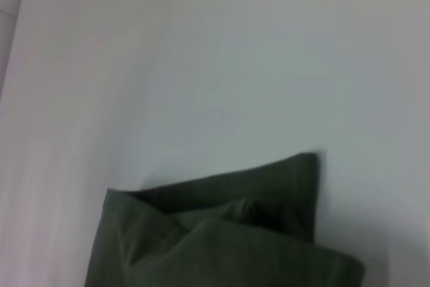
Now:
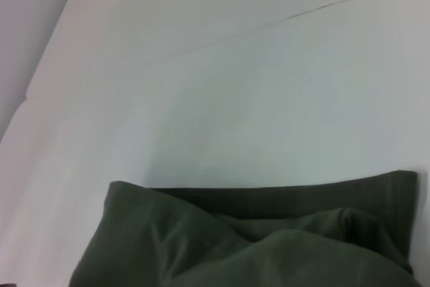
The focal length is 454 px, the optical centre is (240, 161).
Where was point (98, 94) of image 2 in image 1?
[51, 93]
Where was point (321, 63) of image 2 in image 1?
[192, 20]
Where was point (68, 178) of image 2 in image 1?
[40, 167]
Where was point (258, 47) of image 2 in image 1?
[153, 20]
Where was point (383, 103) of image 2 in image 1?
[228, 38]
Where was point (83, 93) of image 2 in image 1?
[40, 96]
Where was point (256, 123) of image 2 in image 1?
[158, 79]
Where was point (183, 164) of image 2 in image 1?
[115, 127]
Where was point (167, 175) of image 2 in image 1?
[106, 138]
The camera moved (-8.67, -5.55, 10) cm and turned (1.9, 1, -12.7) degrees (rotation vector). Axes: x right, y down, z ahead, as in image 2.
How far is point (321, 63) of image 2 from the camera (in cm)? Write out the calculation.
In image 1: (192, 20)
Lens distortion: small
With the camera's turn undone = (192, 20) rotated by (-1.9, -1, 12.7) degrees = (215, 28)
Disparity in x = 215 - 321 = -106 px
Pixels from centre = 215 - 240 = -25 px
Depth = (focal length * move right - pixels from centre * move ahead) / disparity = (454 * (-8.67) - (-25) * 10) / (-106) = (-3936.18 - (-250)) / (-106) = -3686.18 / (-106) = 34.8 cm
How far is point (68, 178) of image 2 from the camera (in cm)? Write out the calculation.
In image 1: (40, 167)
Lens distortion: small
With the camera's turn undone = (40, 167) rotated by (-1.9, -1, 12.7) degrees = (33, 137)
Disparity in y = 137 - 178 = -41 px
Pixels from centre = 137 - 161 = -24 px
Depth = (focal length * move down - pixels from centre * move ahead) / disparity = (454 * (-5.55) - (-24) * 10) / (-41) = (-2519.7 - (-240)) / (-41) = -2279.7 / (-41) = 55.6 cm
